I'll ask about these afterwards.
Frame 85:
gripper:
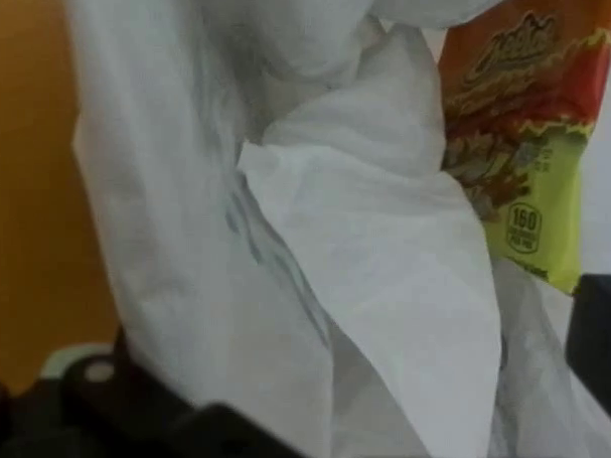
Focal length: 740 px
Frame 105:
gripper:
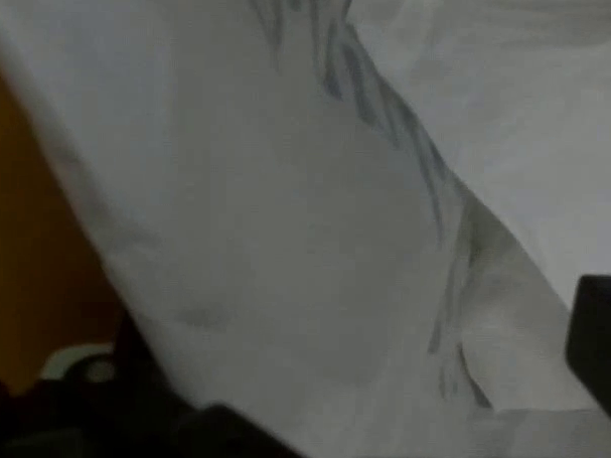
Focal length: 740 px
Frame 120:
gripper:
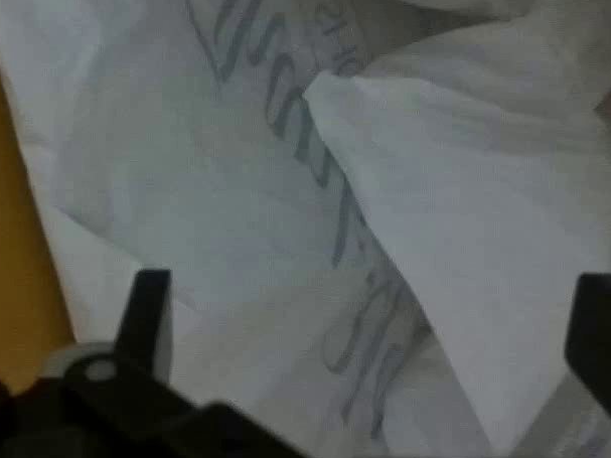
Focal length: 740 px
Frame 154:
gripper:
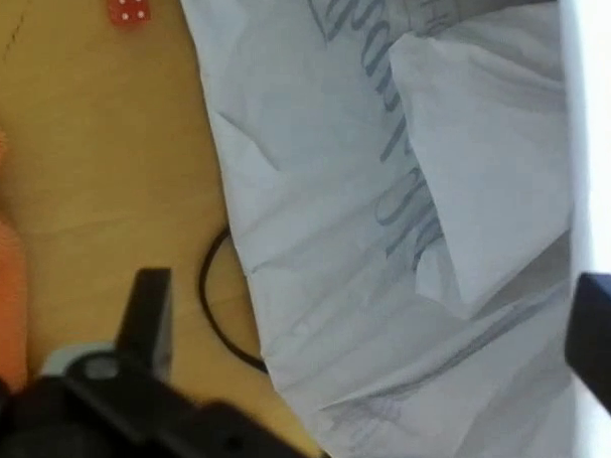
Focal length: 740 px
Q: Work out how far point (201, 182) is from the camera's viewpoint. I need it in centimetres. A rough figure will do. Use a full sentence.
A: Along the camera's viewing axis, point (201, 182) is 37 cm out.
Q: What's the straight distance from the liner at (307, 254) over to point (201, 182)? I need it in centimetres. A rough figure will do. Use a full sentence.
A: From the liner at (307, 254) to point (201, 182) it is 7 cm.
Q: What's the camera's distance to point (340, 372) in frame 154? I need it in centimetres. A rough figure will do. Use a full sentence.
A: The range from the camera to point (340, 372) in frame 154 is 40 cm.
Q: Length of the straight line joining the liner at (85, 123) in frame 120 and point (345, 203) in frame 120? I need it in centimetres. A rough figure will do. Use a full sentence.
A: The actual distance between the liner at (85, 123) in frame 120 and point (345, 203) in frame 120 is close to 9 cm.
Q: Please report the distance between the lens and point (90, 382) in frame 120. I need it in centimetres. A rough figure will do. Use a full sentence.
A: Point (90, 382) in frame 120 sits 11 cm from the camera.
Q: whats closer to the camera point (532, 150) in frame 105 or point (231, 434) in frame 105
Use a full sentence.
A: Looking at point (532, 150) in frame 105 and point (231, 434) in frame 105, the camera sits closer to point (231, 434) in frame 105.
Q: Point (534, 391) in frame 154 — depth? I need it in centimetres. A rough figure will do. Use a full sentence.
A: Point (534, 391) in frame 154 has a depth from the camera of 33 cm.
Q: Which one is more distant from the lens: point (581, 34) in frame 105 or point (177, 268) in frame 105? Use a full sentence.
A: Depth comparison of point (581, 34) in frame 105 and point (177, 268) in frame 105: the farther is point (581, 34) in frame 105.
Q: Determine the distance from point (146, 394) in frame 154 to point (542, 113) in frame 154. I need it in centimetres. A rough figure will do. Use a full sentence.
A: Point (146, 394) in frame 154 and point (542, 113) in frame 154 are 31 cm apart.
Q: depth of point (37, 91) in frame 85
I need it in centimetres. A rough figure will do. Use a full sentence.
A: The camera's distance to point (37, 91) in frame 85 comes out to 22 cm.
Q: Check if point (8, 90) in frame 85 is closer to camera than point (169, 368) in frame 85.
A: no
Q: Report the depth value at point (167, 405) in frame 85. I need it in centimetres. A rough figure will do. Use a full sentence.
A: Point (167, 405) in frame 85 appears at a camera distance of 10 cm.
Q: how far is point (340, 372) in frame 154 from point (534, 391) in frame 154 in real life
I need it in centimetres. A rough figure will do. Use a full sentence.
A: The real-world distance between point (534, 391) in frame 154 and point (340, 372) in frame 154 is approximately 11 cm.
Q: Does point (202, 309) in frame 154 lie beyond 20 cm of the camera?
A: yes
